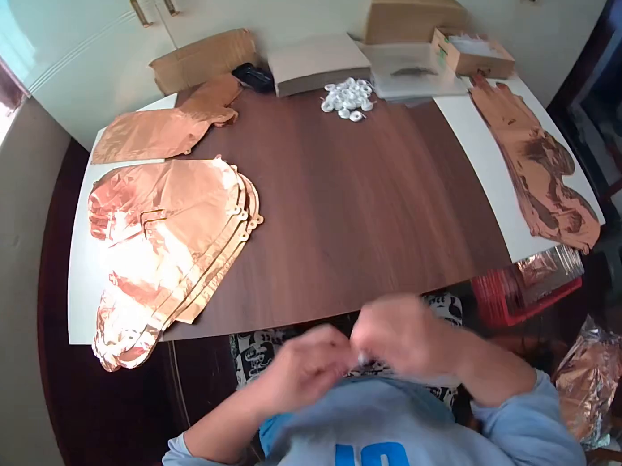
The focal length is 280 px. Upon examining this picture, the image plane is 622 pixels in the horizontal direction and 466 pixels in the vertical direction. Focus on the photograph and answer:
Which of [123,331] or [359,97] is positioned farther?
[359,97]

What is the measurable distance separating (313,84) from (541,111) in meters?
0.565

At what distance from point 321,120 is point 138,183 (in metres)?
0.383

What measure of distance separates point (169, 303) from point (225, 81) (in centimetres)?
47.8

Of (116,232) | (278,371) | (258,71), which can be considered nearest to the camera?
(278,371)

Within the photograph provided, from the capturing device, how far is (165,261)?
398 mm

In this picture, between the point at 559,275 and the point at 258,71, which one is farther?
the point at 559,275

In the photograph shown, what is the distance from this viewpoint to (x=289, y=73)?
502mm

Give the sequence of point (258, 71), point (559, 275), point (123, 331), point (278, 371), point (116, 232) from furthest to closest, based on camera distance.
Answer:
1. point (559, 275)
2. point (258, 71)
3. point (116, 232)
4. point (123, 331)
5. point (278, 371)

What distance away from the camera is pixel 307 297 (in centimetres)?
36.4

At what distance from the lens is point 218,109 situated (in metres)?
0.513

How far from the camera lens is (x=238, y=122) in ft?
1.635

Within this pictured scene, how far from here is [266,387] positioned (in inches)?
9.61

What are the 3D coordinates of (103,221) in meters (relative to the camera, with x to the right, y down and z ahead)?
(-0.430, -0.024, 0.447)

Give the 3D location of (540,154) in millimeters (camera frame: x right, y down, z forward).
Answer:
(473, -166, 403)

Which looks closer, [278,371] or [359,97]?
[278,371]

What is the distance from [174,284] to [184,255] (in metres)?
0.049

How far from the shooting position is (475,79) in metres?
0.475

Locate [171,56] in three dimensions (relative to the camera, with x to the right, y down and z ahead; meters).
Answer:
(-0.327, -0.407, 0.478)

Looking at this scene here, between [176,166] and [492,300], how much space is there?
84.0 centimetres

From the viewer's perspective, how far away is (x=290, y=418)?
384 millimetres

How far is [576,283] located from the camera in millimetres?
552

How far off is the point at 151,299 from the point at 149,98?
0.611 meters
